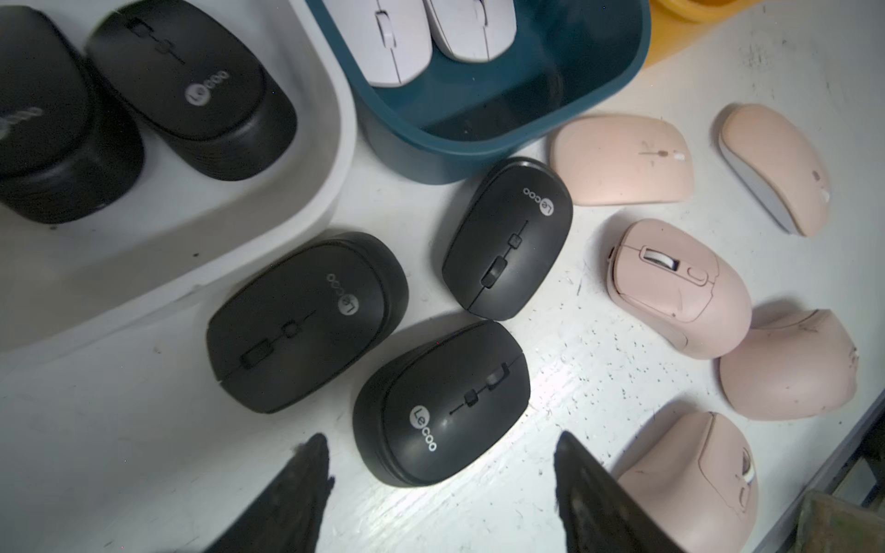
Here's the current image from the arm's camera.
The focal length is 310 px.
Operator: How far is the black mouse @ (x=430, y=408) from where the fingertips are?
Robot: 5.4 cm.
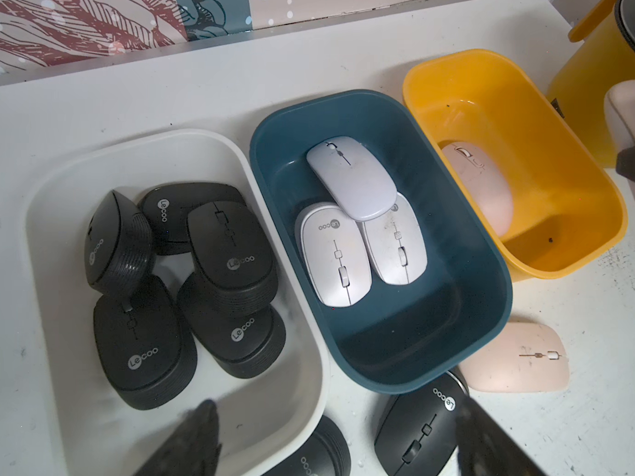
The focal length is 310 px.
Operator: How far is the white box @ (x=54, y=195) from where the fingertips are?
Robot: 26.9 cm.
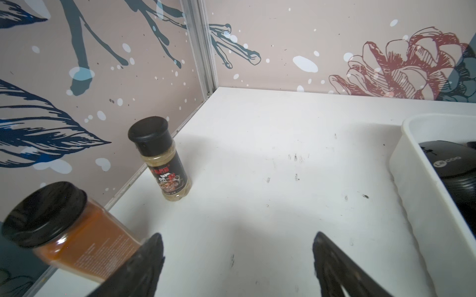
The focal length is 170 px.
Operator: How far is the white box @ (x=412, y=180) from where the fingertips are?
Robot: 19.5 cm.
